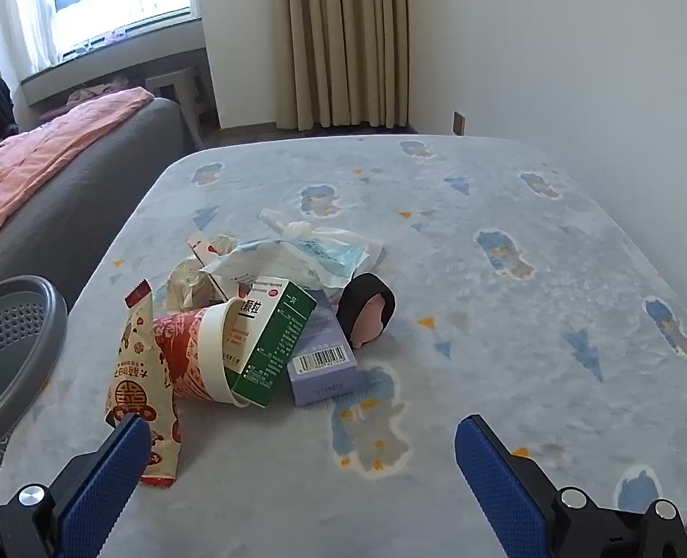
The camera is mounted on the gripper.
(1) I need to know which is nearer the camera, the green-and-white cardboard box near x=277, y=346 or the pale blue fleece cover near x=520, y=367.
Solution: the green-and-white cardboard box
(2) Is it the case that the crumpled white-and-blue plastic bag near x=304, y=253 lies farther from the camera than the red-and-white paper cup near x=197, y=358?
Solution: yes
(3) Distance between the crumpled white-and-blue plastic bag near x=304, y=253 and the green-and-white cardboard box near x=277, y=346 please
In cm, please.
Solution: approx. 6.8 cm
(4) Which one's further back, the barcode label near x=323, y=370 or the spot at x=427, y=203?
Solution: the spot at x=427, y=203
(5) Find the depth of the spot at x=391, y=61. In cm, please.
Solution: approx. 171.1 cm
